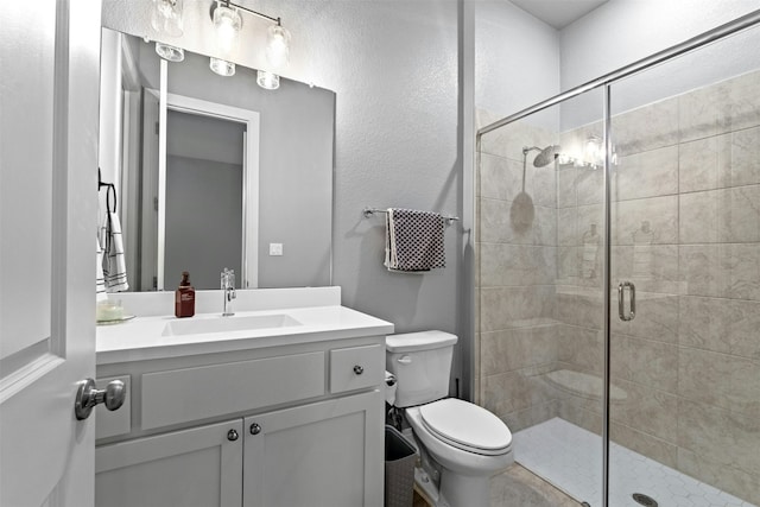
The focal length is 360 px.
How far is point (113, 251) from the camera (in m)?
1.245
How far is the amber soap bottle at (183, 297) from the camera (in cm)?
132.3
